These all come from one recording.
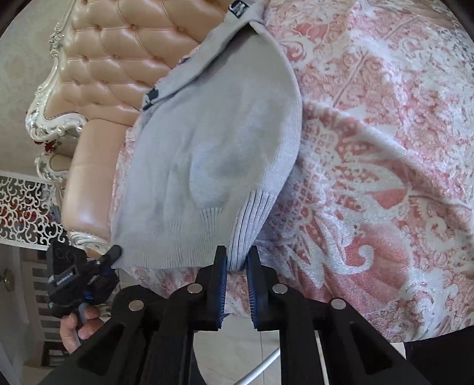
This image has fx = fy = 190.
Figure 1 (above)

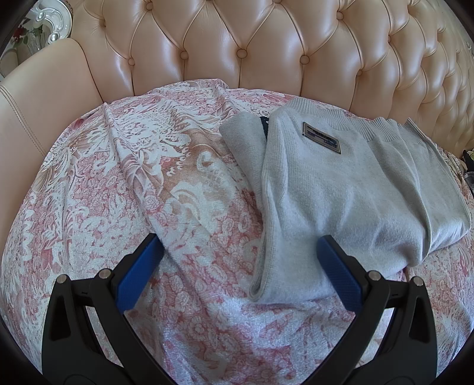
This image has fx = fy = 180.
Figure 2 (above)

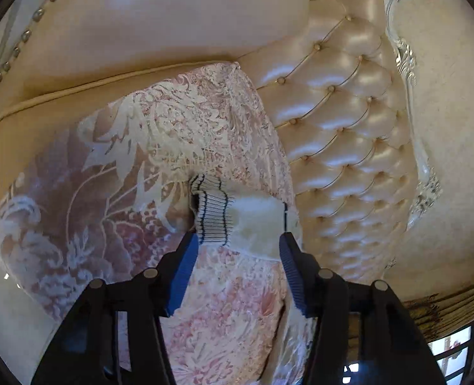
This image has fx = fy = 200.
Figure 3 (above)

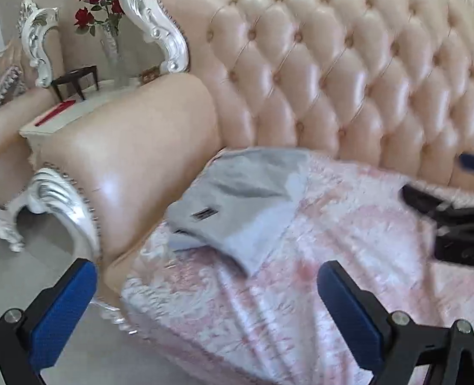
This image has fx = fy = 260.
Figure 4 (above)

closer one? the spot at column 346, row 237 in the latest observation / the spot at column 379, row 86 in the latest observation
spot at column 346, row 237 in the latest observation
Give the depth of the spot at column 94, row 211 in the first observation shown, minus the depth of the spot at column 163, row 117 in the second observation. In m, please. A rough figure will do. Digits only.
0.35
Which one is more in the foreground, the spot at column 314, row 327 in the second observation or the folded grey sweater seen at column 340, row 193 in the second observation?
spot at column 314, row 327 in the second observation
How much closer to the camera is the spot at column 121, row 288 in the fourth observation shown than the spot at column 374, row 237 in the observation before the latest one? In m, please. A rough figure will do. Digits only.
0.37
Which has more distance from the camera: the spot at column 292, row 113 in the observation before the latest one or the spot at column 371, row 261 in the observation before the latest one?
spot at column 371, row 261 in the observation before the latest one
